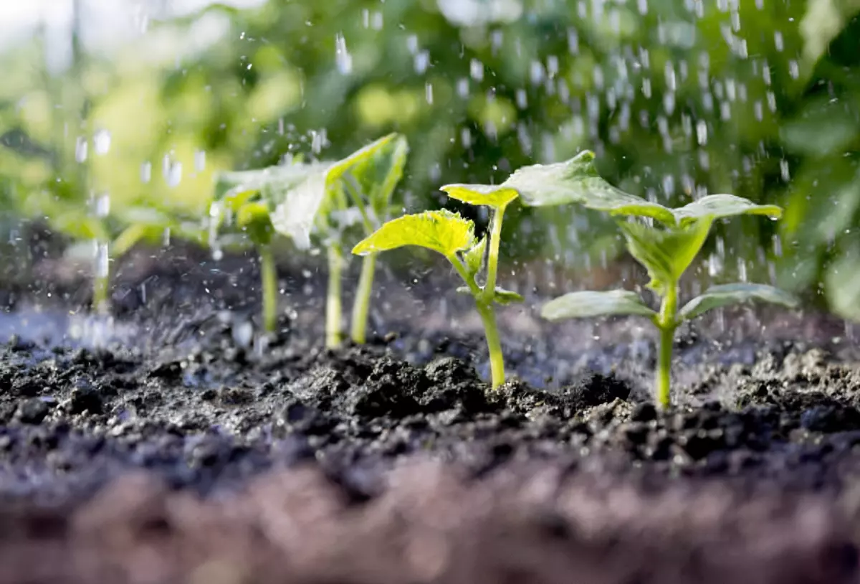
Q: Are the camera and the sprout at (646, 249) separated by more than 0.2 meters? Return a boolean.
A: True
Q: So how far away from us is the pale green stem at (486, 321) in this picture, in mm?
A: 468 millimeters
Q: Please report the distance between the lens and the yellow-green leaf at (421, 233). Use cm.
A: 44.4 centimeters
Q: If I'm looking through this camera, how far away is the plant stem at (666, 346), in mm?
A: 445 millimeters
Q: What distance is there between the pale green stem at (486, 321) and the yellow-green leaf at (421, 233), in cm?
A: 4.9 centimeters
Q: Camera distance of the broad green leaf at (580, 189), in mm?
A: 417 millimeters
